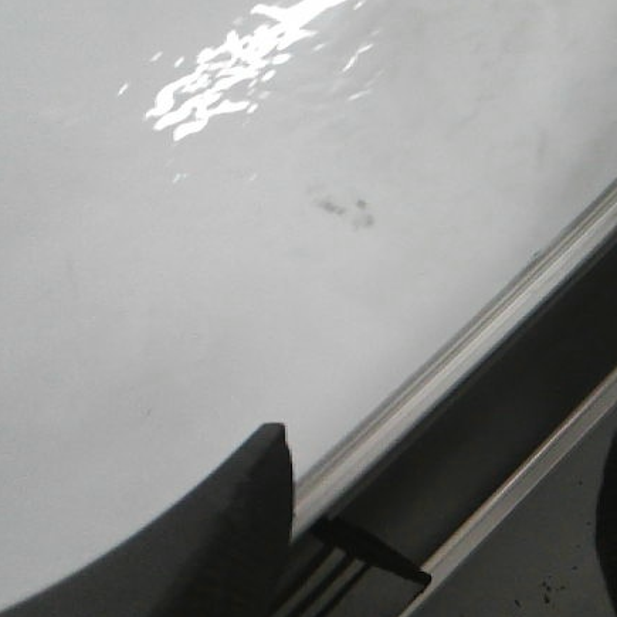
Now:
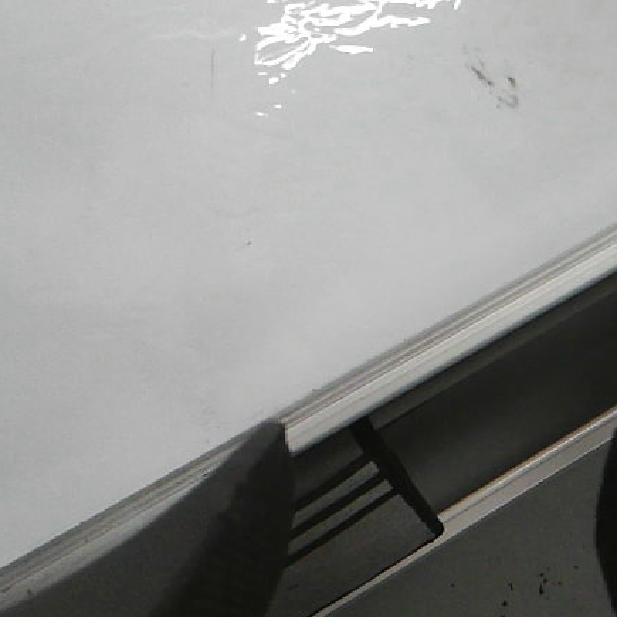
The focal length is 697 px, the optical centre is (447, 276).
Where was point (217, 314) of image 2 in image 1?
[133, 486]
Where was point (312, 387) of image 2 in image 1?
hidden
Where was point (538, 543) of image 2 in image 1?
[535, 554]
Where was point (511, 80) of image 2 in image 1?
[361, 203]
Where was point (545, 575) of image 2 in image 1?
[548, 583]
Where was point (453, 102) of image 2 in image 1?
[310, 236]
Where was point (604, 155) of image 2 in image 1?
[464, 242]
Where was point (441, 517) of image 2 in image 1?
[427, 565]
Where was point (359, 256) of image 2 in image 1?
[257, 394]
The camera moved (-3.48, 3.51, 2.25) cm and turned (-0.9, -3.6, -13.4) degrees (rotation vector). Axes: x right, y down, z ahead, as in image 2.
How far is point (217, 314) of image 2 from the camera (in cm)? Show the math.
Same point in image 1: (133, 486)
Lens distortion: small
With the camera's turn undone = (133, 486) rotated by (0.9, 3.6, 13.4) degrees = (148, 398)
Disparity in y = 398 - 314 = 84 px
Pixels from centre = 398 - 276 = 122 px
Depth = (focal length * move down - pixels from centre * move ahead) / disparity = (697 * 3.51 - 122 * 2.25) / 84 = (2446.47 - 274.5) / 84 = 2171.97 / 84 = 25.9 cm
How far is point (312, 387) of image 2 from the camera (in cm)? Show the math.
Same point in image 1: hidden, so can't triangulate
Depth by eye: about 28.8 cm
